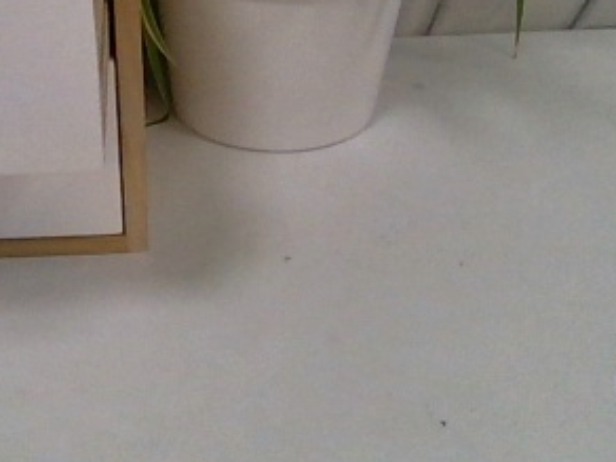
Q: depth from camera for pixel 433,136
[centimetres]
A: 57.5
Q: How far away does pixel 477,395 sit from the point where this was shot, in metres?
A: 0.386
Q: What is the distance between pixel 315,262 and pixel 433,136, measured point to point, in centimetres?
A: 16.3
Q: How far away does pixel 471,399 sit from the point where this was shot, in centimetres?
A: 38.5
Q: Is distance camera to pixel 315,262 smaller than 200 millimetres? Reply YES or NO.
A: NO.
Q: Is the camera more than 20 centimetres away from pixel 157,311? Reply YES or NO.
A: YES.
